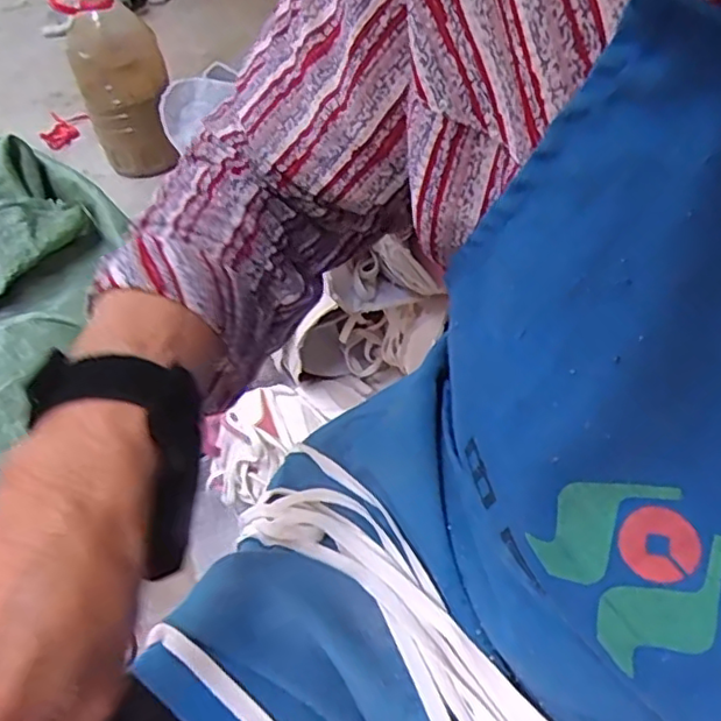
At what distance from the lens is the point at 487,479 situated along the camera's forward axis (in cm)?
28.7

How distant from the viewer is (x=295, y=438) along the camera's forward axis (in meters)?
0.77

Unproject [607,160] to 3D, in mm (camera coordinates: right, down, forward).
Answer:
(71, -57, 196)

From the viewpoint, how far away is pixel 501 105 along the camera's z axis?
0.23 meters

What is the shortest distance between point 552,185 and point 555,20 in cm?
4.6

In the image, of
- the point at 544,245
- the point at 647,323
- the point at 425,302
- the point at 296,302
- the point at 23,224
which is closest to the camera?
the point at 647,323

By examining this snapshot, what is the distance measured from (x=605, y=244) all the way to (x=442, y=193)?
0.07 m

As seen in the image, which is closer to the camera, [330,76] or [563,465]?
[563,465]

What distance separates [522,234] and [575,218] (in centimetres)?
2.5

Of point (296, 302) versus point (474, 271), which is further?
point (296, 302)

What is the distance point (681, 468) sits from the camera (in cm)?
21.4

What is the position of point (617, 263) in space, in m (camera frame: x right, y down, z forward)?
(0.076, -0.028, 0.201)

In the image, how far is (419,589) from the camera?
0.33 metres

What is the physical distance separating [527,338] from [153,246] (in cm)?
16.6

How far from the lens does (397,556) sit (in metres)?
0.34

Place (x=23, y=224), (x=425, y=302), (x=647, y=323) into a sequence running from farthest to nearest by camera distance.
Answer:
1. (x=23, y=224)
2. (x=425, y=302)
3. (x=647, y=323)

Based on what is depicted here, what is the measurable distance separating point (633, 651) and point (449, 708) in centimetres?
9.8

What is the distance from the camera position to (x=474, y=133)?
0.789ft

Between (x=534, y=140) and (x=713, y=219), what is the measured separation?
0.212ft

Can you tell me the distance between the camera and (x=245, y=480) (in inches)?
30.18

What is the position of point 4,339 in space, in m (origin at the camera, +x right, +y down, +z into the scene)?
(-0.359, -0.021, 0.723)

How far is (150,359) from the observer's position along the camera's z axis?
0.905ft

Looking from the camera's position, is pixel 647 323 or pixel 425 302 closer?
pixel 647 323
